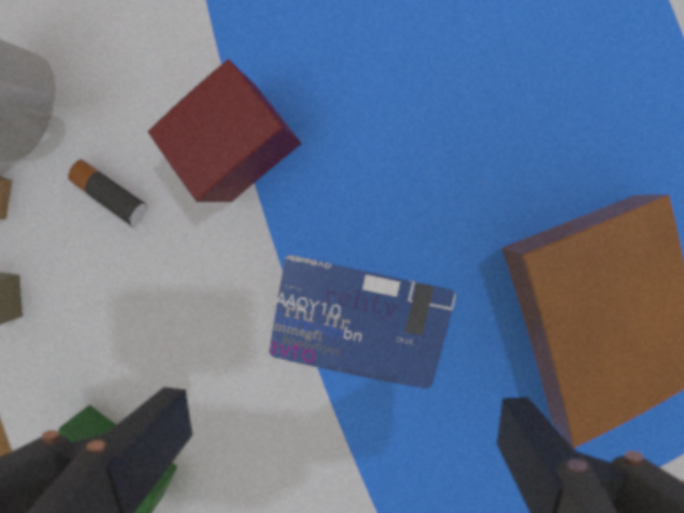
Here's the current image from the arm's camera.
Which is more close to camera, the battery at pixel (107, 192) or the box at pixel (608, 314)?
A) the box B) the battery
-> A
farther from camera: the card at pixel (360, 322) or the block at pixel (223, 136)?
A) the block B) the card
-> B
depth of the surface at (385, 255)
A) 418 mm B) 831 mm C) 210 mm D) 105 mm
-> C
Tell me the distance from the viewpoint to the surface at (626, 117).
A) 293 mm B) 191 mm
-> B
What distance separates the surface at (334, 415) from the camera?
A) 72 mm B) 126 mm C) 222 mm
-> C
